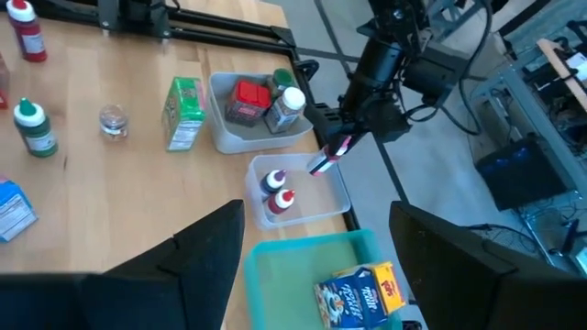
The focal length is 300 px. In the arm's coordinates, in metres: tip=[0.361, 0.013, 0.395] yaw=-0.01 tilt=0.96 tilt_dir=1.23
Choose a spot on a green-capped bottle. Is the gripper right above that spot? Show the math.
Green-capped bottle: at (31, 120)
Where the gripper would land: (177, 304)
Offset right in the picture ~ -0.223 m
Offset up in the picture ~ 0.189 m
Picture right, in the arm's axes = (cos(yaw), sin(yaw)) = (cos(-0.01), sin(-0.01)) = (1.000, -0.010)
Picture up, in the arm's axes = (-sin(yaw), cos(yaw)) = (0.010, 1.000)
Move = offset right * picture right + offset up * picture up = -0.223 * (1.000, -0.010) + 0.189 * (0.010, 1.000) = (-0.221, 0.191) m
Goal = tip + move = (0.361, 0.013) + (-0.221, 0.191) = (0.140, 0.204) m
Length of the move = sqrt((-0.221)**2 + 0.191**2) = 0.292 m
Lined up (within 0.02 m)? 0.292 >= 0.02, so no
